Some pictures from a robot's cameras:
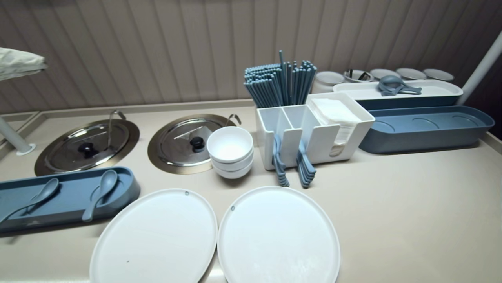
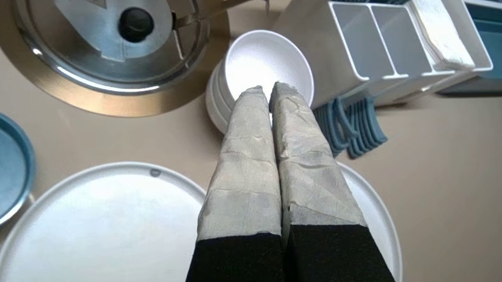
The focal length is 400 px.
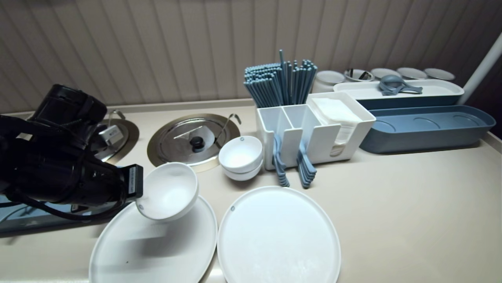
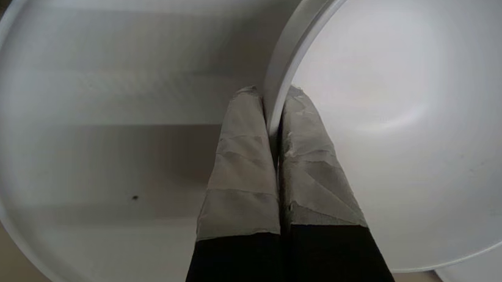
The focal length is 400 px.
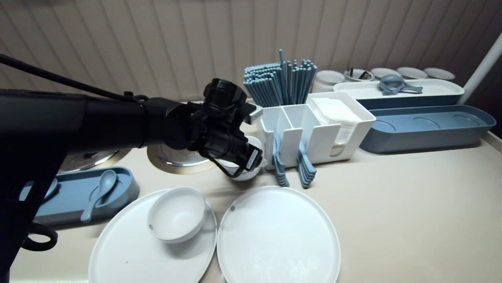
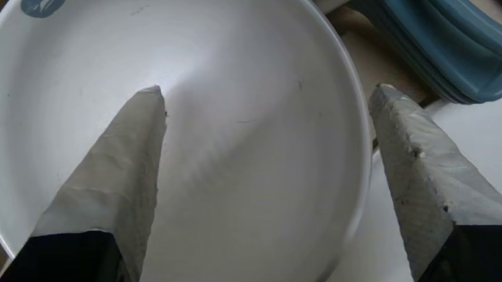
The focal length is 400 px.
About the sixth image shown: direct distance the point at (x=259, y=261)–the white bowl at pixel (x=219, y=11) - 8 cm
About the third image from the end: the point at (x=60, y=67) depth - 18 cm
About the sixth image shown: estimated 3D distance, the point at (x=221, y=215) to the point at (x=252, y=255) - 2 cm
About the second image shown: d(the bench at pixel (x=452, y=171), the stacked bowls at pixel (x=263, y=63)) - 42 cm
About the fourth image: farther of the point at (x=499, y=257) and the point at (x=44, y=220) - The point at (x=499, y=257)
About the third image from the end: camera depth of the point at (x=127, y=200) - 21 cm
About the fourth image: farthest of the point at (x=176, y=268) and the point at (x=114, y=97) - The point at (x=176, y=268)
